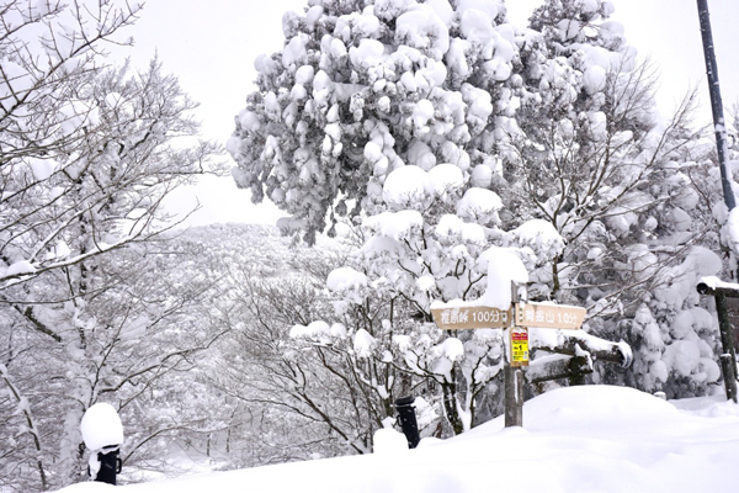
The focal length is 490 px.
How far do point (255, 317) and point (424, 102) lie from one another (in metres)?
6.99

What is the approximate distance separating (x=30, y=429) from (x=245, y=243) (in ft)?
88.0

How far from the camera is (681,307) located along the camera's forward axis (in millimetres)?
10961

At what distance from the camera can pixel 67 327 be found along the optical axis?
8.99 metres

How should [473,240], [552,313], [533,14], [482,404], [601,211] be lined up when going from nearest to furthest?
[552,313], [473,240], [601,211], [482,404], [533,14]

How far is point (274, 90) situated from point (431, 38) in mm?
3472

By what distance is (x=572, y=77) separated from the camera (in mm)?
10617

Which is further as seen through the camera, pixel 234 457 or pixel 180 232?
pixel 234 457

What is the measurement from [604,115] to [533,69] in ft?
7.56

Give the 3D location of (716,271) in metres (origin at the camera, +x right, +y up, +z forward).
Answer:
(7.29, -0.53, 10.33)

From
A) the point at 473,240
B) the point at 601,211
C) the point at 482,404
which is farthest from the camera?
the point at 482,404

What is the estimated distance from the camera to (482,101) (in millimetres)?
9461

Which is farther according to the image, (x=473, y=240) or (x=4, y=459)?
(x=4, y=459)

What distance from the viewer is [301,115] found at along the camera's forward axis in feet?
32.6

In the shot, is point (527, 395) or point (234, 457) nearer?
point (527, 395)

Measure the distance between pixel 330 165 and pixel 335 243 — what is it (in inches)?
190

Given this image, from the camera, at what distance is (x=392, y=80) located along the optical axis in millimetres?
8805

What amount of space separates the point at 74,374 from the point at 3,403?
7.37ft

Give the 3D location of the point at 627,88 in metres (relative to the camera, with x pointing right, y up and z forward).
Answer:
(5.32, 3.27, 10.13)

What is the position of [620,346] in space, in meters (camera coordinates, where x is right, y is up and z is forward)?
(3.46, -1.39, 6.78)

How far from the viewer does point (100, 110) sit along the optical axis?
18.9ft

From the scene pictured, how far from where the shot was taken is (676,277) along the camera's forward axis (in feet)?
33.7

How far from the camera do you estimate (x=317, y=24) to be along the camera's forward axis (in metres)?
10.5
